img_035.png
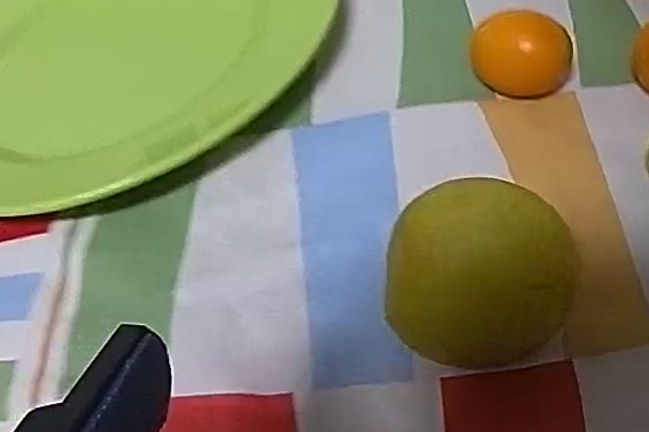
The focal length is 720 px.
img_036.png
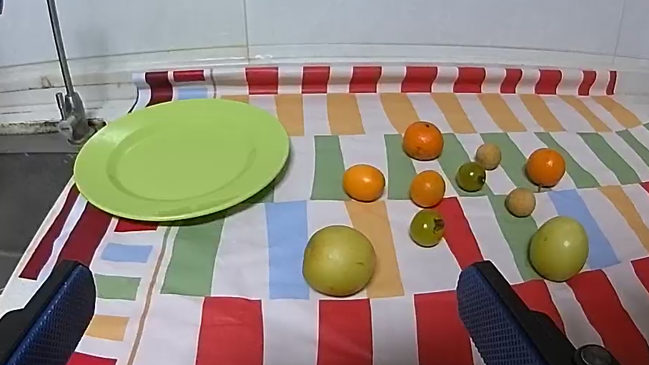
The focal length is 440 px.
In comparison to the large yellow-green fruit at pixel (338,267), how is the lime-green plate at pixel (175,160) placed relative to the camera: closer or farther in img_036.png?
Farther.
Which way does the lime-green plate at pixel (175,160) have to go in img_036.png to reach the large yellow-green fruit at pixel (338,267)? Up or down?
Down.
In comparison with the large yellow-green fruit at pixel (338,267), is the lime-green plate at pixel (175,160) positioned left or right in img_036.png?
Left.
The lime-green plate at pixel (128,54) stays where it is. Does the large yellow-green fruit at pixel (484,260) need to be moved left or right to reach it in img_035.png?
Left.
